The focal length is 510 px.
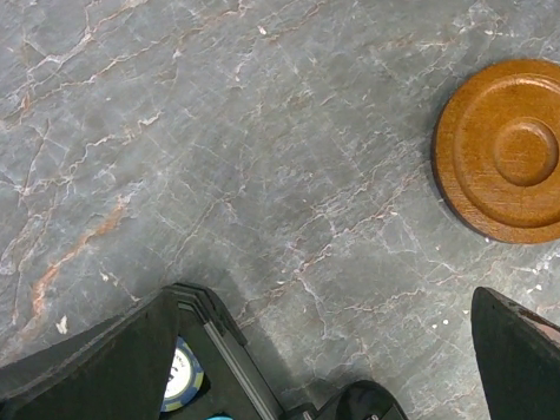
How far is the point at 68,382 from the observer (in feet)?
0.288

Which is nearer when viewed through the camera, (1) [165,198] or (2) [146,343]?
(2) [146,343]

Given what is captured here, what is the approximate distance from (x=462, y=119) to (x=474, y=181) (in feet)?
0.120

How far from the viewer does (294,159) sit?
311 mm

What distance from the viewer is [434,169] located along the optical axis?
29.7 centimetres

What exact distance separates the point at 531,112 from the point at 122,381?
0.276 metres

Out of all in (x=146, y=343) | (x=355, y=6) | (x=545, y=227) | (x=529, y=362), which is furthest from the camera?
(x=355, y=6)

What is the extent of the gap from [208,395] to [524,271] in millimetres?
197

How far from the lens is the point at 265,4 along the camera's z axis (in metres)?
0.318

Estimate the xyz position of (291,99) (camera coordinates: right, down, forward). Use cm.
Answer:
(0.8, -6.6, 31.3)

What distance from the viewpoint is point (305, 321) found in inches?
11.97

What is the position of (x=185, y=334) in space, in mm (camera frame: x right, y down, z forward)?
(-47, 63, 258)

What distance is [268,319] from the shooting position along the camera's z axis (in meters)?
0.306

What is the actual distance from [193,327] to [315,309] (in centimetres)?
8.0

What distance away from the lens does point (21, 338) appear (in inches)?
12.42

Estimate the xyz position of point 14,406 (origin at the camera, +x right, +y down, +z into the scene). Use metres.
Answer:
(-0.037, 0.028, 0.074)

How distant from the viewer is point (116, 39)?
1.060ft

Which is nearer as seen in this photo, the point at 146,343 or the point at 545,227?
the point at 146,343

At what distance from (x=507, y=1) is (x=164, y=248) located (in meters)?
0.258

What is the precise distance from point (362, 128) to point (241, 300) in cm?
12.7

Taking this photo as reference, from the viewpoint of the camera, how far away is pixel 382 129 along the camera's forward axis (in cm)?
30.8

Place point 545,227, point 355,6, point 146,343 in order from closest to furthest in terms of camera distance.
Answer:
1. point 146,343
2. point 545,227
3. point 355,6

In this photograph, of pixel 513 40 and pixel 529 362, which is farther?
pixel 513 40
